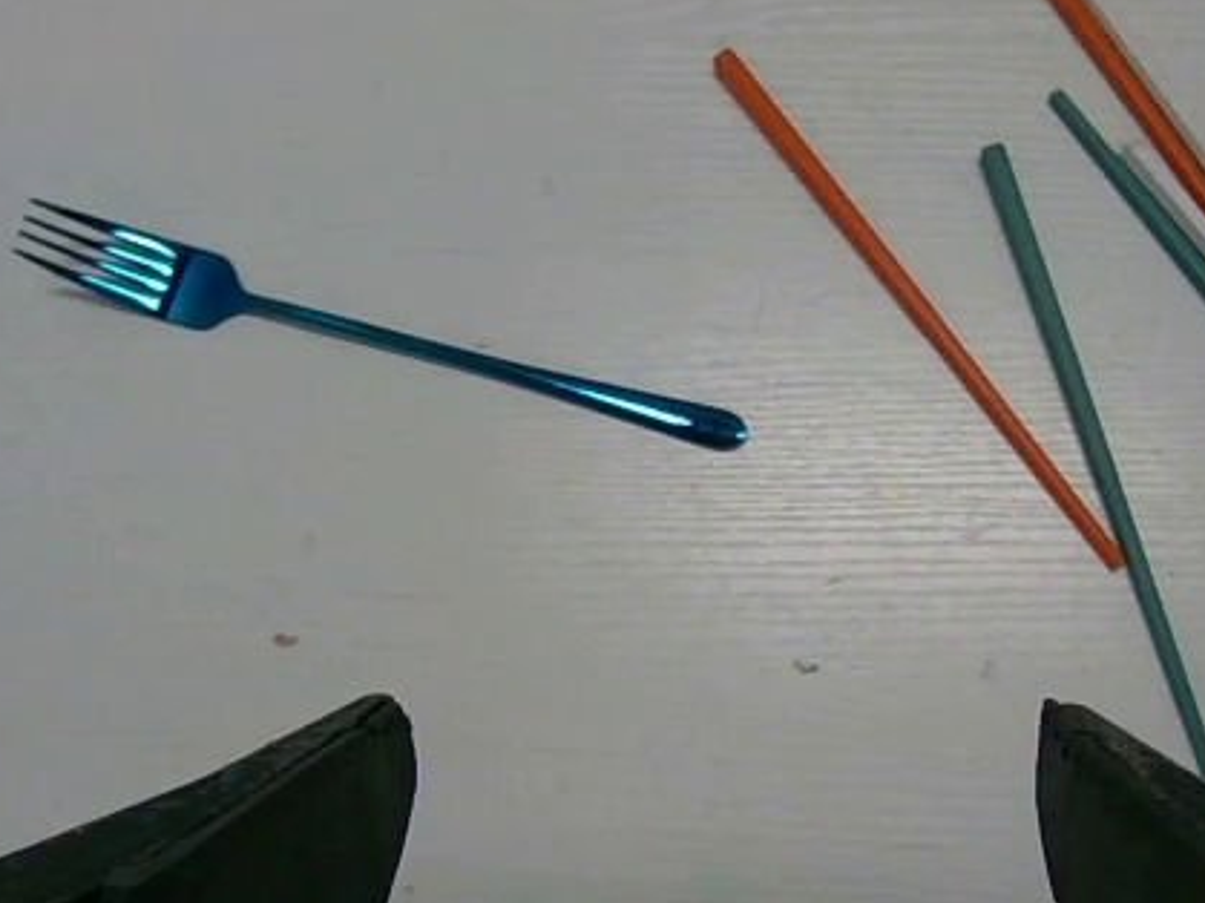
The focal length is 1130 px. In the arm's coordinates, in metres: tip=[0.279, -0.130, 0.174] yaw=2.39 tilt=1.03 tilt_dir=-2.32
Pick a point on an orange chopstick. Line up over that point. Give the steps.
Orange chopstick: at (734, 70)
Spot straight below the gripper: (748, 742)
Gap right in the picture: about -0.004 m
Gap up in the picture: about 0.196 m
Picture right, in the arm's axes = (cos(yaw), sin(yaw)) = (cos(2.39), sin(2.39)) = (-0.731, 0.683)
Picture up, in the arm's axes = (-sin(yaw), cos(yaw)) = (-0.683, -0.731)
Move = gap right * picture right + gap up * picture up = -0.004 * (-0.731, 0.683) + 0.196 * (-0.683, -0.731) = (-0.131, -0.146) m
New position = tip + move = (0.279, -0.130) + (-0.131, -0.146) = (0.148, -0.276) m
Distance to move = sqrt((-0.131)^2 + (-0.146)^2) = 0.196 m
Lined up before moving (within 0.02 m)? 0.196 >= 0.02, so no
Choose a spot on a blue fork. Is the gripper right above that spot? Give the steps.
Blue fork: at (179, 283)
Spot straight below the gripper: (748, 742)
Gap right in the picture: about -0.168 m
Gap up in the picture: about 0.134 m
Picture right, in the arm's axes = (cos(yaw), sin(yaw)) = (cos(2.39), sin(2.39)) = (-0.731, 0.683)
Picture up, in the arm's axes = (-sin(yaw), cos(yaw)) = (-0.683, -0.731)
Move = gap right * picture right + gap up * picture up = -0.168 * (-0.731, 0.683) + 0.134 * (-0.683, -0.731) = (0.031, -0.213) m
New position = tip + move = (0.279, -0.130) + (0.031, -0.213) = (0.310, -0.343) m
Distance to move = sqrt(0.031^2 + (-0.213)^2) = 0.215 m
Lined up (within 0.02 m)? 0.215 >= 0.02, so no
